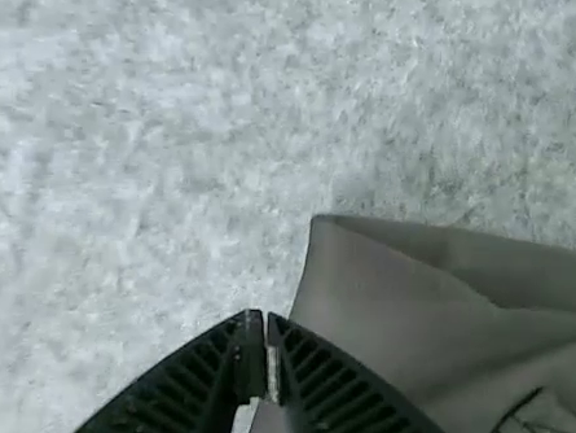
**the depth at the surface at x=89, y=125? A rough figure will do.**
16 centimetres

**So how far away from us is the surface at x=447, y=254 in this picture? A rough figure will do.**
18 centimetres

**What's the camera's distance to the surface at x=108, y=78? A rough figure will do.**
16 centimetres

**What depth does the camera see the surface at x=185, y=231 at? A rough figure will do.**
17 centimetres

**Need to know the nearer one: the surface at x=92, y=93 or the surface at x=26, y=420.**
the surface at x=92, y=93

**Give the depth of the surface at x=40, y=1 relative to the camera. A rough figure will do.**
15 centimetres

